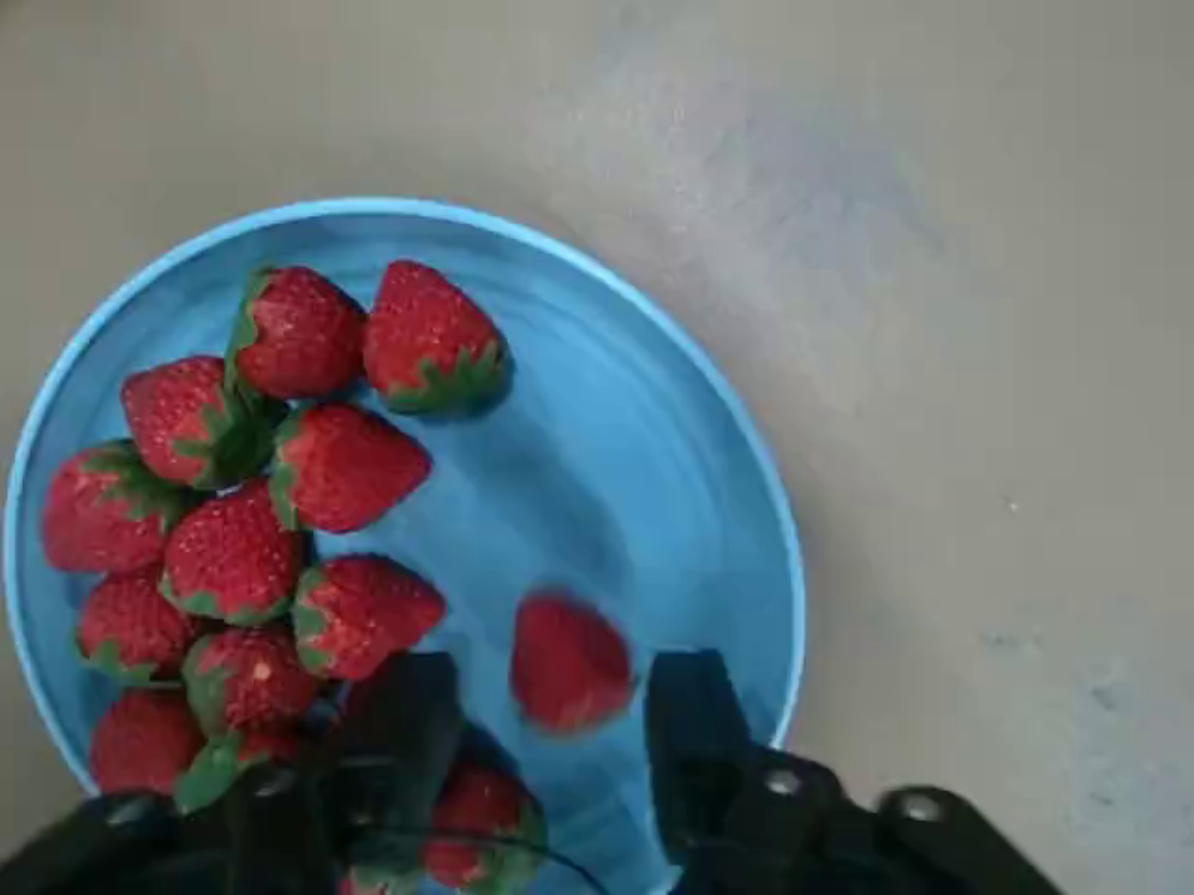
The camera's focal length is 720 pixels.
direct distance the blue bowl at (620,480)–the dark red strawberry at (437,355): 57 mm
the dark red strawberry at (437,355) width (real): 30 mm
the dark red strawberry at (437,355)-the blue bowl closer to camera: the dark red strawberry
